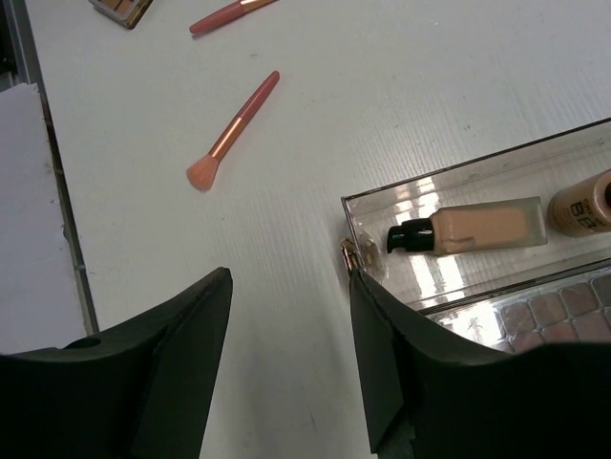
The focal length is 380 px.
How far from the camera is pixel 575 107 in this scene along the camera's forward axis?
0.272 m

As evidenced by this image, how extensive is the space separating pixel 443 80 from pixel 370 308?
251 millimetres

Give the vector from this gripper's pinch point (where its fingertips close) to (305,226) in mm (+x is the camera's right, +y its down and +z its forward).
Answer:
(6, -24, 148)

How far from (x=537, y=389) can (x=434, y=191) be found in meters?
0.262

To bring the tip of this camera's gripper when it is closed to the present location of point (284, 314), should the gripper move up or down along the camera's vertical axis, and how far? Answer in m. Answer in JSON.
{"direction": "down", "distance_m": 0.045}

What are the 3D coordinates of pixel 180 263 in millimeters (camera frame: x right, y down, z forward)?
(-104, 24, 312)

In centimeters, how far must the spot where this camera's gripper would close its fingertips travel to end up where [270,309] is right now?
15.2

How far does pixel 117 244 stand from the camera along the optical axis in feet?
1.064

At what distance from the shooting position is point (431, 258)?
277 millimetres

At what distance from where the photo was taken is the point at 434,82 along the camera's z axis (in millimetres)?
292

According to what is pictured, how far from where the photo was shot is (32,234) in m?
0.336

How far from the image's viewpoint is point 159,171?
32.5 centimetres

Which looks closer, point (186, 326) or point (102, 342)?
point (102, 342)

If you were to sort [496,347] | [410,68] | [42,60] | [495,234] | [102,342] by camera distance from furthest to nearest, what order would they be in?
[42,60], [410,68], [496,347], [495,234], [102,342]

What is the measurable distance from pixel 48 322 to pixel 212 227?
17.0 centimetres

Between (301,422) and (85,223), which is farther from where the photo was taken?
(85,223)

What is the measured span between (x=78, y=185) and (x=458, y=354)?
364mm

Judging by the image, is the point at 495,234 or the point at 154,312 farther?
the point at 495,234

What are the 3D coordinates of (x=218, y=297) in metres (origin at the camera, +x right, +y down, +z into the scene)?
(-0.030, 0.021, 0.126)

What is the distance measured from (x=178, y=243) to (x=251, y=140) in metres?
0.106

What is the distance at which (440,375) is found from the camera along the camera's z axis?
0.170 ft

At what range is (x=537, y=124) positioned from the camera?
27.5 centimetres

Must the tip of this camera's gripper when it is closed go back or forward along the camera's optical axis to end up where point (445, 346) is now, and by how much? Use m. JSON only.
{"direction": "back", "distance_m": 0.076}

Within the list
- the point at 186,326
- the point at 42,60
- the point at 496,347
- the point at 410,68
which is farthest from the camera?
the point at 42,60

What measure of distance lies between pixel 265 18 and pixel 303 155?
13.0 cm

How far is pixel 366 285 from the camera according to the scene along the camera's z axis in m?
0.121

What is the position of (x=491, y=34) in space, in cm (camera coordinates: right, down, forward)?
(14.5, -15.6, 28.9)
